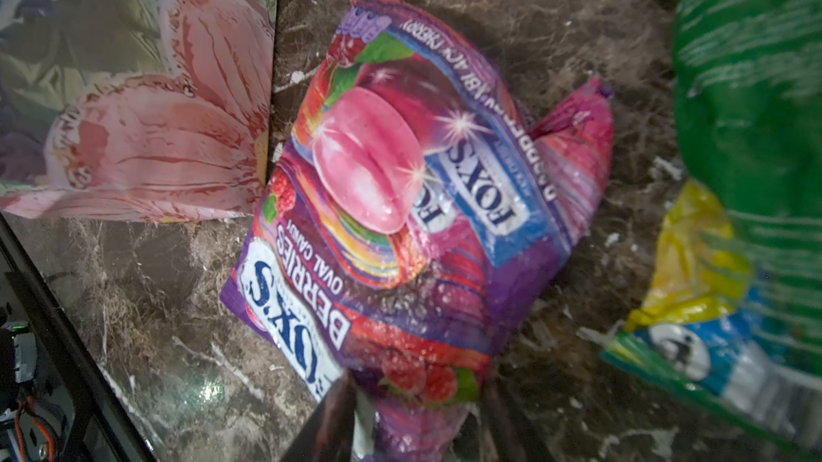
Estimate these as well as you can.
Q1. How far back from the lens is the glossy purple plastic packet near [406, 229]? Reply in plain English.
A1. The glossy purple plastic packet near [406, 229] is at a depth of 3.2 inches.

Q2. Calculate the tool-frame translation, excluding approach, that aligns the gripper with the glossy purple plastic packet near [406, 229]. Reply in plain English.
A2. For the TCP to aim directly at the glossy purple plastic packet near [406, 229], the required in-plane correction is 0.1 inches left and 1.9 inches up.

